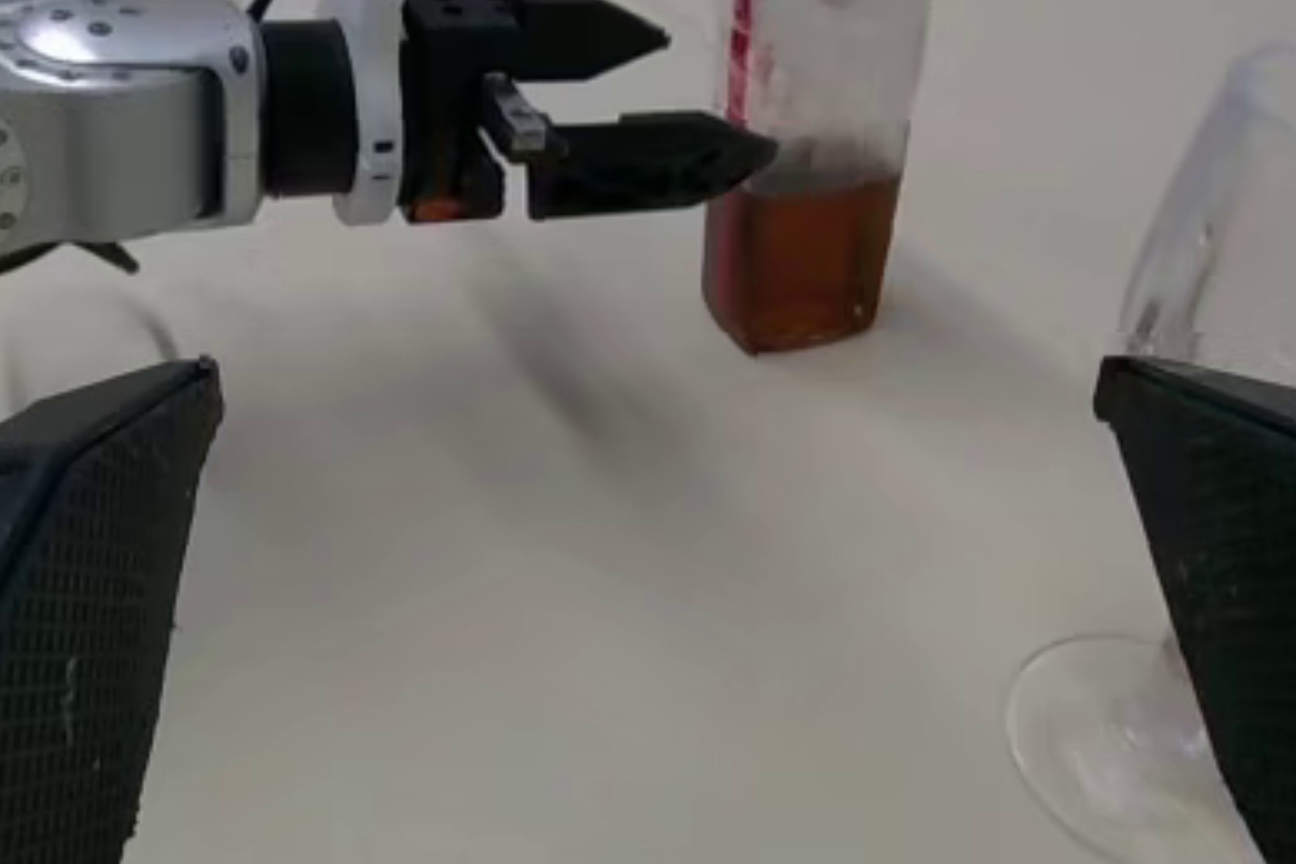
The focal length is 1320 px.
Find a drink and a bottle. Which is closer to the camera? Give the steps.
Drink: at (792, 277), depth ≈ 41.0 cm
Bottle: at (829, 11), depth ≈ 36.1 cm
Comparison: 36.1 < 41.0
Closer to the camera: bottle
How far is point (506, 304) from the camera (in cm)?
45.2
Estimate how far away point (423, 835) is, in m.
0.294
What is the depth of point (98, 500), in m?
0.077
